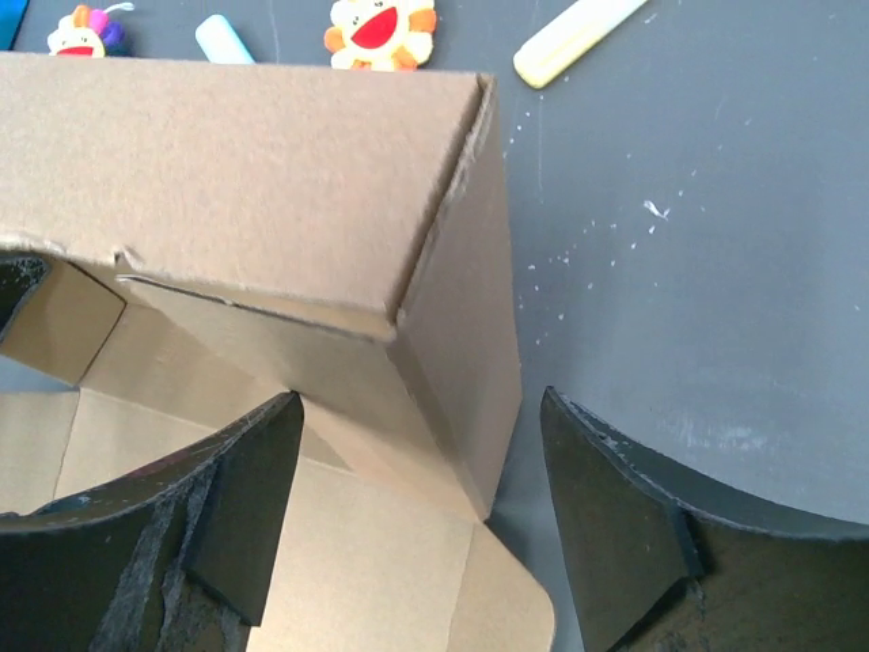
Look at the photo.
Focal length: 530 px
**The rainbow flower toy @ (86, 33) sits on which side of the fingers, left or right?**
left

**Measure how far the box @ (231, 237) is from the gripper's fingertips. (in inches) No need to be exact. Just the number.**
3

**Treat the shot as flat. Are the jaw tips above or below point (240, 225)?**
Below.

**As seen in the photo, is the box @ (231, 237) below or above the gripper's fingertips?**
Above.

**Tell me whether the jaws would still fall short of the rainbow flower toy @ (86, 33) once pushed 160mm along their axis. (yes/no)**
Yes.

